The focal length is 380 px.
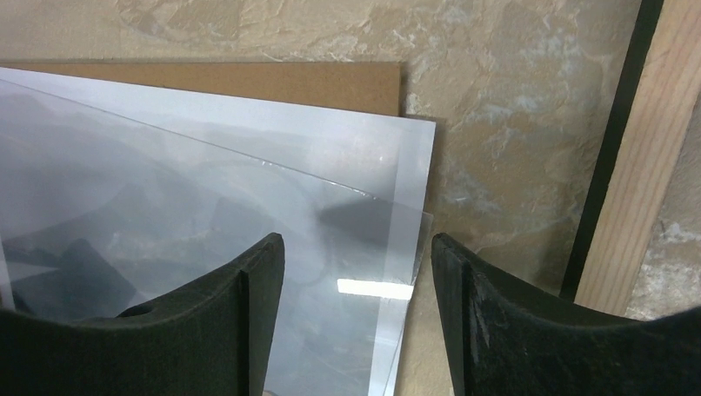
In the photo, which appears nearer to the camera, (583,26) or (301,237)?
(583,26)

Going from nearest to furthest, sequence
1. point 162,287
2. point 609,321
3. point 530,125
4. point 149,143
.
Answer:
point 609,321
point 530,125
point 149,143
point 162,287

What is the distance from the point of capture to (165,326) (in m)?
0.061

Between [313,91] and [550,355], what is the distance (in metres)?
0.128

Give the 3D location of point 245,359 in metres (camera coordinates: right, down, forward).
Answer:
(-0.027, 0.042, 0.098)

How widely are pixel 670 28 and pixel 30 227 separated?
0.340m

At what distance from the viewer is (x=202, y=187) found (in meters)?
0.188

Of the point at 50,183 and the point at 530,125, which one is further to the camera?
the point at 50,183

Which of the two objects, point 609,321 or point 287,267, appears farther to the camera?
point 287,267

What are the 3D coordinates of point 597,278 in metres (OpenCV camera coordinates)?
(0.077, 0.025, 0.114)

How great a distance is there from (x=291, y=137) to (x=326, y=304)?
0.078 meters

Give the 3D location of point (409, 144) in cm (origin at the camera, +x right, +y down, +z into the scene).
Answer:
(2.2, -2.0, 13.9)

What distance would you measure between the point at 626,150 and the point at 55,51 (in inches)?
10.64

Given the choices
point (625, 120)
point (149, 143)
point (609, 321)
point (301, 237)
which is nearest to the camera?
point (609, 321)

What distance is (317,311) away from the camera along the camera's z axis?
0.179m

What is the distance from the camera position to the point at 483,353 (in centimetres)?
8.6

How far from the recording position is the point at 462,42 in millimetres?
131

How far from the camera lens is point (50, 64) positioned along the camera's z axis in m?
0.212

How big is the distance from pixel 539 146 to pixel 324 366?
140mm

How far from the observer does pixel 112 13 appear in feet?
0.618

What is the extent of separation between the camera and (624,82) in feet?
0.361

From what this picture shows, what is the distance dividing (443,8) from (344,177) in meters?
0.072

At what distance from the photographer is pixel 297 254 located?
176 millimetres
